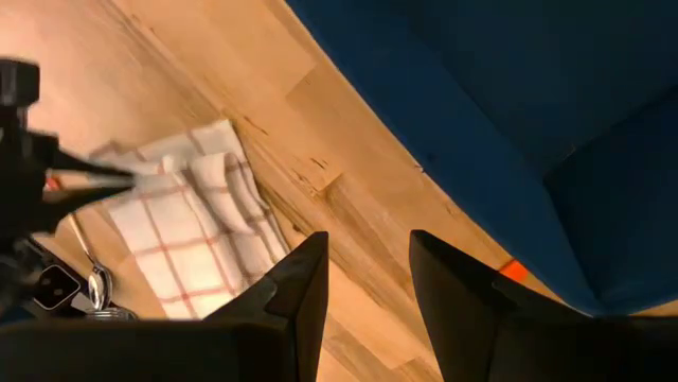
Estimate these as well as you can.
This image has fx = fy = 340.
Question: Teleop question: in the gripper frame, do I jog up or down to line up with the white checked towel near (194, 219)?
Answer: down

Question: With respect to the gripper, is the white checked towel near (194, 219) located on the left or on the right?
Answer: left

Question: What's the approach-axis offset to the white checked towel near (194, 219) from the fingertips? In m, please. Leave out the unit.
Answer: 0.215

